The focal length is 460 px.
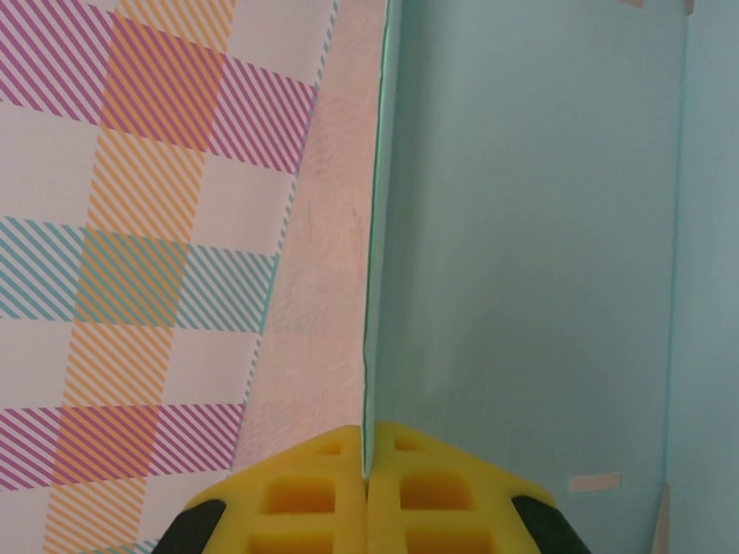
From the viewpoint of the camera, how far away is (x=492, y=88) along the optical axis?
0.13 metres

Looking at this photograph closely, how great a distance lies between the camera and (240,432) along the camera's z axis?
1.568ft

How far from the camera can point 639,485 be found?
0.434ft

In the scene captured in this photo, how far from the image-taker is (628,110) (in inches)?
5.47

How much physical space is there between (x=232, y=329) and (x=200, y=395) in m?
0.08

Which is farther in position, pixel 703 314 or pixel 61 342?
pixel 61 342

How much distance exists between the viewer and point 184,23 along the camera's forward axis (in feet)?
1.24

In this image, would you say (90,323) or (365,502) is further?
(90,323)

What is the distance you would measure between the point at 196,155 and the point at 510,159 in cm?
35.5

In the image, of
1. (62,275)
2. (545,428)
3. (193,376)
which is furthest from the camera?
(193,376)

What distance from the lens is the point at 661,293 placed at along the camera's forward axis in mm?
137

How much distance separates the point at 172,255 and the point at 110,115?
13.0 centimetres

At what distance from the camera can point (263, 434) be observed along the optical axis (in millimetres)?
426

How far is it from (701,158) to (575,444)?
0.317 ft

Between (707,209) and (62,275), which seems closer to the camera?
(707,209)

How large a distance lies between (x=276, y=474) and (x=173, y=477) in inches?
20.02

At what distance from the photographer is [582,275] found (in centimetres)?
12.8

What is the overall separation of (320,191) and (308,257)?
57 millimetres

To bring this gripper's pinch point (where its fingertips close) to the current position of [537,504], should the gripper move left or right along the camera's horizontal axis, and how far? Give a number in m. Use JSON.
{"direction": "right", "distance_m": 0.023}

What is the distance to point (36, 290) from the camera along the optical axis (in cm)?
38.2

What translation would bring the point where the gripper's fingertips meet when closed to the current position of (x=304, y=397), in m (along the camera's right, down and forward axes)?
(-0.048, 0.061, 0.272)

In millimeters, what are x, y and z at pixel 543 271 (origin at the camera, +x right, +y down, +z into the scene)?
(49, -2, 123)

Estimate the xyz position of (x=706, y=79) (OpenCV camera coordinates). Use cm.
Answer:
(10.8, -6.3, 14.1)

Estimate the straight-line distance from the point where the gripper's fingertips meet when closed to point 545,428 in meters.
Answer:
0.06

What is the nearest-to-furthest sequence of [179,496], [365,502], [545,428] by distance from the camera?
[365,502], [545,428], [179,496]

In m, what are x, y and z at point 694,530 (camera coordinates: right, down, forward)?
(0.097, 0.074, 0.131)

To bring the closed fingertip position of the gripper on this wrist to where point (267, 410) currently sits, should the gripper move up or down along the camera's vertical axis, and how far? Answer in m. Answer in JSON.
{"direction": "down", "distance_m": 0.088}
